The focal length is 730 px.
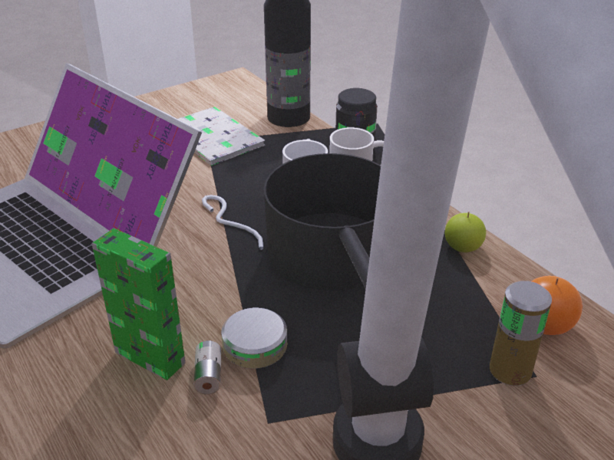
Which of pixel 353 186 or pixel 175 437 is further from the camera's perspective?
pixel 353 186

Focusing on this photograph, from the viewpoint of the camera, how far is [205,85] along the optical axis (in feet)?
5.303

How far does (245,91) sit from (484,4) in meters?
1.274

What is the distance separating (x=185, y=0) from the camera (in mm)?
2645

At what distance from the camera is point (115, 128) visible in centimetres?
116.3

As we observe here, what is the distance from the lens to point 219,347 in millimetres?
940

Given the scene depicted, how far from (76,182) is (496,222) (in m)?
1.438

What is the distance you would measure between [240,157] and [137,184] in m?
0.288

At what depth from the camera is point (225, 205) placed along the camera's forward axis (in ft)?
4.027

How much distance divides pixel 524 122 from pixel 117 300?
2.240 metres

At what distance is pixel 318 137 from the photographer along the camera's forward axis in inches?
56.24

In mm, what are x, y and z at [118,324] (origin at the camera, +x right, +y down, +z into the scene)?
(-236, 119, 919)

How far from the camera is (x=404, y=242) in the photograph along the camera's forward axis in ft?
1.968

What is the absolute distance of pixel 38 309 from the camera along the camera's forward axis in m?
1.013

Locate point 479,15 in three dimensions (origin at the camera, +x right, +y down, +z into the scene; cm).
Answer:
(10.9, -13.6, 46.4)

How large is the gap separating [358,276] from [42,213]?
533mm

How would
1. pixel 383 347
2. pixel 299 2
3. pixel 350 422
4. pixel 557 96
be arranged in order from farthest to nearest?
pixel 299 2, pixel 350 422, pixel 383 347, pixel 557 96

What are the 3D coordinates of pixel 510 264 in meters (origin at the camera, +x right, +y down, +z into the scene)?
(0.310, 0.052, 1.115)

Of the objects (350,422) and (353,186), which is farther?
(353,186)

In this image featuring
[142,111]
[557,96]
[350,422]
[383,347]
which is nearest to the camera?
[557,96]

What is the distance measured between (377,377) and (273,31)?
2.675 ft

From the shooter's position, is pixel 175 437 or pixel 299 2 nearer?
pixel 175 437

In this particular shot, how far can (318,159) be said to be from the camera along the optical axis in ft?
3.790
